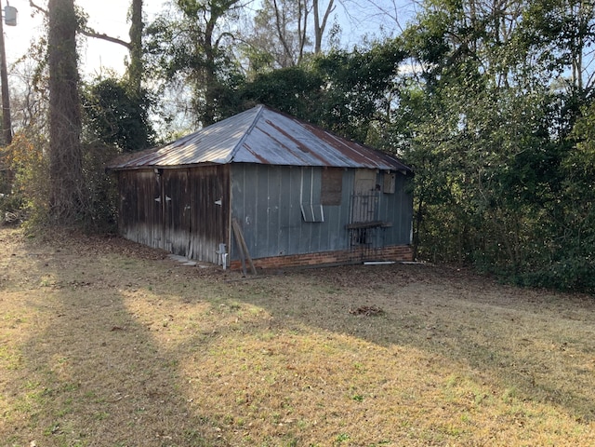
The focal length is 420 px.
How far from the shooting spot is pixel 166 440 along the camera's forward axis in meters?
3.01

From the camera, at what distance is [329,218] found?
10.7 meters

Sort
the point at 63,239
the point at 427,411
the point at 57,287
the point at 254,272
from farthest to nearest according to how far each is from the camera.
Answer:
the point at 63,239 → the point at 254,272 → the point at 57,287 → the point at 427,411

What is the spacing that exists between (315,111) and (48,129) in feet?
31.2

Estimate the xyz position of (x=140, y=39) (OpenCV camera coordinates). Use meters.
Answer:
(-6.78, -7.94, 18.14)

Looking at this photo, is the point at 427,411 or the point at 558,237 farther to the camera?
the point at 558,237

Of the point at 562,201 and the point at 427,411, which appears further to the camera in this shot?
the point at 562,201

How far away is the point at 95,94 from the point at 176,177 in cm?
791

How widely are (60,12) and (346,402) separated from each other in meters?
14.7

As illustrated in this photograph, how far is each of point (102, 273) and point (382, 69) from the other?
11.8 m

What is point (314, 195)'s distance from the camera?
10.3 metres

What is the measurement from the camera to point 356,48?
1587 centimetres

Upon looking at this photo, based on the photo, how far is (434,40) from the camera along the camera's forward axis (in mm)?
13492

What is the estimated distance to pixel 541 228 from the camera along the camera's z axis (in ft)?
33.0

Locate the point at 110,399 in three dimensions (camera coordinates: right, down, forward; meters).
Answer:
(-1.59, 1.48, 3.55)

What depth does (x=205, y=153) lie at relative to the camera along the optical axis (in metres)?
9.65

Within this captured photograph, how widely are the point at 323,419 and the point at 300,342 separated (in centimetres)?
159

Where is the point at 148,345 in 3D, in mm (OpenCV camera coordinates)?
(-1684, 1369, 4730)

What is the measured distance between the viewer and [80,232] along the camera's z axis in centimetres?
1288

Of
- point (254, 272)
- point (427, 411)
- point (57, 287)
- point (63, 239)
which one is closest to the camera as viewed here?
point (427, 411)

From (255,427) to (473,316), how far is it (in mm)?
4475

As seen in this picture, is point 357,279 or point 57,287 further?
point 357,279

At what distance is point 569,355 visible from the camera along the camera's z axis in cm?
488
